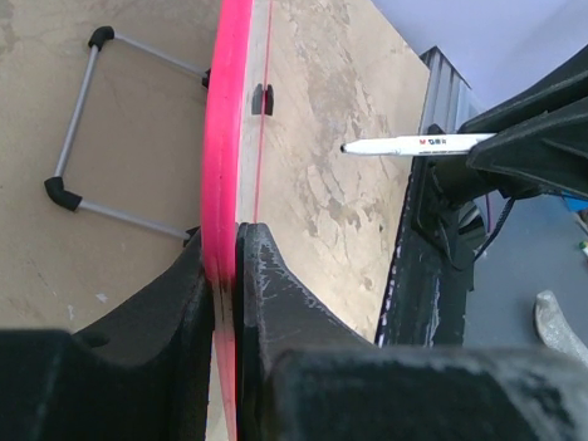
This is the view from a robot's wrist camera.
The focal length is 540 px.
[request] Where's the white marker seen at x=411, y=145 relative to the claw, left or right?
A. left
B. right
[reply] B.
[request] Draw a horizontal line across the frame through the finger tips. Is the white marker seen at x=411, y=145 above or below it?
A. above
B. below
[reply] A.
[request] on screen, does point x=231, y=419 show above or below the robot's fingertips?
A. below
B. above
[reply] A.
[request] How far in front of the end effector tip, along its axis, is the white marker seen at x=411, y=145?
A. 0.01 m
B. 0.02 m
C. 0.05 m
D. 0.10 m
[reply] D.
